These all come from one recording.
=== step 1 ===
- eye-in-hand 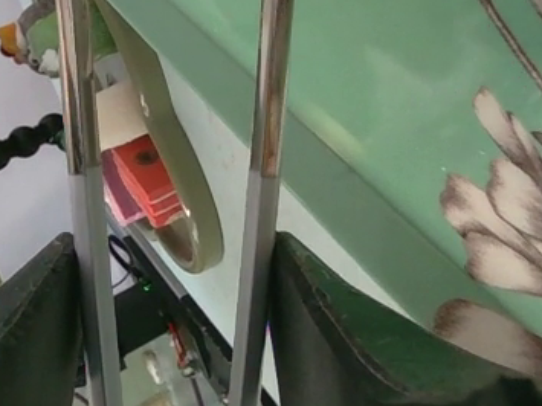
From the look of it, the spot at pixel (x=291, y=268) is 116 mm from the camera.
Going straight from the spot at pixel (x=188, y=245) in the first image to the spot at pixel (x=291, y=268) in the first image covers 366 mm.
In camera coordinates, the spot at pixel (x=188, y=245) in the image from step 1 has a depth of 476 mm.
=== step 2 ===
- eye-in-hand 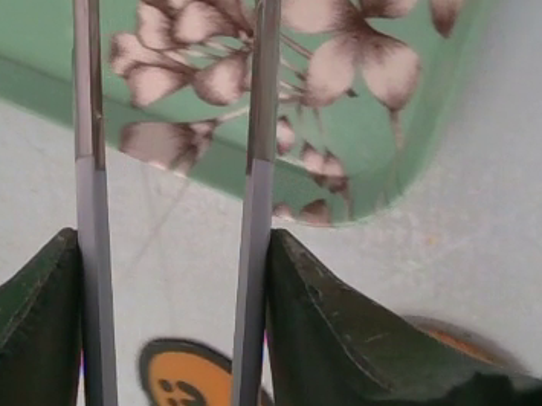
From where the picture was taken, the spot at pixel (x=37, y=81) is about 291 mm away.
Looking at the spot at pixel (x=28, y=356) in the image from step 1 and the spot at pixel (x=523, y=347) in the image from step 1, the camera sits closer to the spot at pixel (x=28, y=356) in the image from step 1.
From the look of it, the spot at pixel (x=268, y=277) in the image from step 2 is 136 mm from the camera.
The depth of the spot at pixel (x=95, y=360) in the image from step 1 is 129 mm.
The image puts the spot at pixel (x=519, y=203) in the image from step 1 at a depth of 159 mm.
